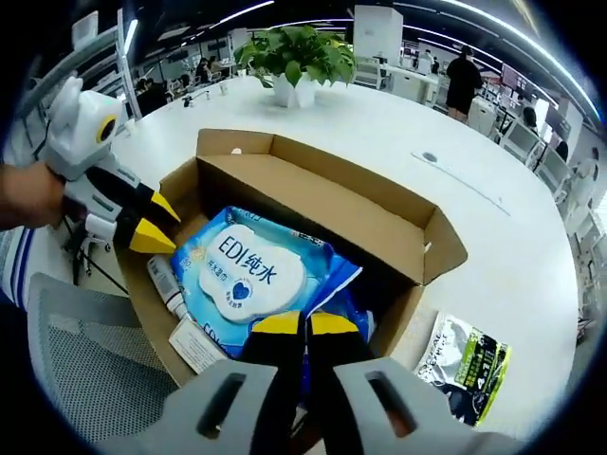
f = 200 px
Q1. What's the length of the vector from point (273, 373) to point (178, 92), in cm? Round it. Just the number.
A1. 677

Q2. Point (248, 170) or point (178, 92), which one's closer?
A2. point (248, 170)

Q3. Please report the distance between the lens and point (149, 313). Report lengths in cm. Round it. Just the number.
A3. 13

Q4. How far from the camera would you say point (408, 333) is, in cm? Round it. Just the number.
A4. 17

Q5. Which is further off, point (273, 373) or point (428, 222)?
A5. point (428, 222)

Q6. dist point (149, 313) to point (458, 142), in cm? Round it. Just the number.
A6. 81

